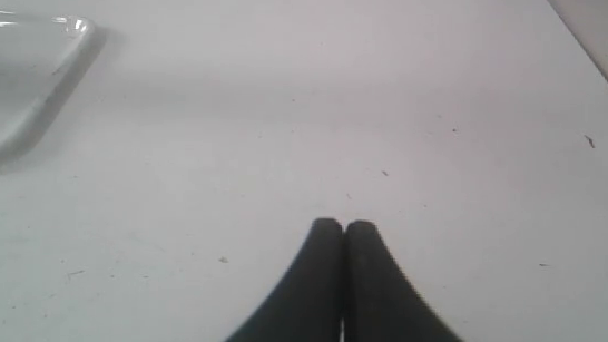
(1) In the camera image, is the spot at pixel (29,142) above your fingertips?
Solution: Yes.
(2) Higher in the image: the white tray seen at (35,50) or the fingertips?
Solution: The white tray seen at (35,50) is higher in the image.
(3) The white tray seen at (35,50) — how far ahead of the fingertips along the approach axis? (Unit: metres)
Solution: About 0.342 m along the axis.
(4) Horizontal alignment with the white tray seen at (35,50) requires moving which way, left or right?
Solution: It's left for the white tray seen at (35,50).
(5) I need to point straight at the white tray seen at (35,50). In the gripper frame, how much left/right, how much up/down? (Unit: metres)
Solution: The gripper should go 0.247 m left and 0.036 m down.
